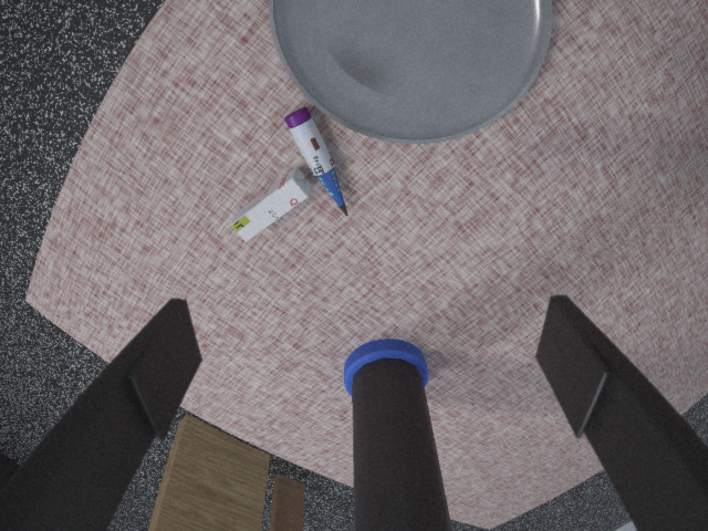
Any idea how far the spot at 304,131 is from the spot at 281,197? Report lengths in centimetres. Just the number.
5.2
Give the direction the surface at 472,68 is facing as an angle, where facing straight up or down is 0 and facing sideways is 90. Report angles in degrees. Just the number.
0
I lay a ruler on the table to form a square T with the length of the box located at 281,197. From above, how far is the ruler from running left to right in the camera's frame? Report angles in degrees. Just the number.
56
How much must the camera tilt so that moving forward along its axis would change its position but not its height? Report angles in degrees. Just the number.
59
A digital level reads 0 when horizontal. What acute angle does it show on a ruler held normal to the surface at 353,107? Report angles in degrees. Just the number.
69
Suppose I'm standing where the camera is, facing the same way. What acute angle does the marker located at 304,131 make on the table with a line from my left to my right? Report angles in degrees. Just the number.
66
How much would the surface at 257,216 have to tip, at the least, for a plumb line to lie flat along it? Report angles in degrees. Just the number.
90
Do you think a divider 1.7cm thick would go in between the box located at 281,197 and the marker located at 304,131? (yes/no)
no
